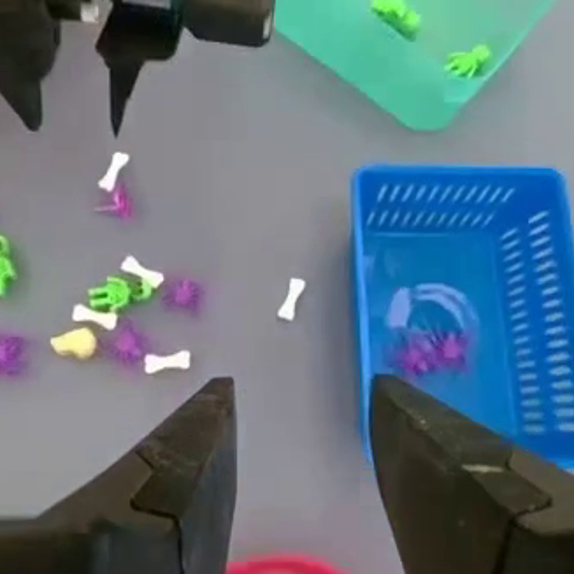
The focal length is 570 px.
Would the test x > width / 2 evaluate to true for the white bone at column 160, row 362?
No
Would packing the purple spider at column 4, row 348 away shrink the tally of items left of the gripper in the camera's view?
Yes
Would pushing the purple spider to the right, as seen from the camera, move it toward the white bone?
Yes
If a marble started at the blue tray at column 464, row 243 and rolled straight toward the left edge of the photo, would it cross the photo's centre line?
Yes
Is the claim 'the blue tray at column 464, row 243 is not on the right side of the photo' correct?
No
